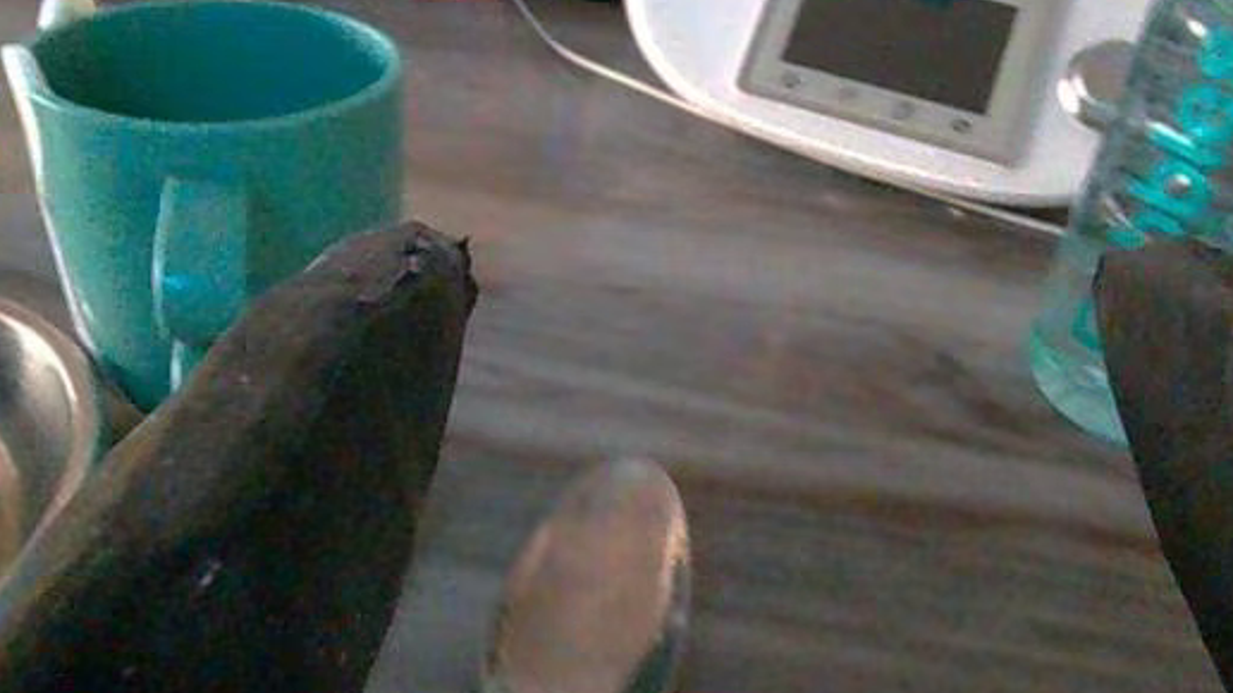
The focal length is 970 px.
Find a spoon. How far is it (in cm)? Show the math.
Pixel: (589, 627)
Edges: (497, 610), (677, 658)
Span in pixels = √((677 - 497)² + (658 - 610)²) = 186 px
Actual span ≈ 4.0 cm
Depth = focal length × actual span / span in pixels = 970 × 4.0 / 186 = 20.9 cm
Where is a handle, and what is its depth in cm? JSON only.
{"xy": [201, 221], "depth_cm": 18.9}
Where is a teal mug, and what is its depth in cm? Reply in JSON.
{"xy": [211, 137], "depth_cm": 19.0}
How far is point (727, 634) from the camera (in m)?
0.214
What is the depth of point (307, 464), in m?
0.066
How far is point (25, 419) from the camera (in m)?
0.210
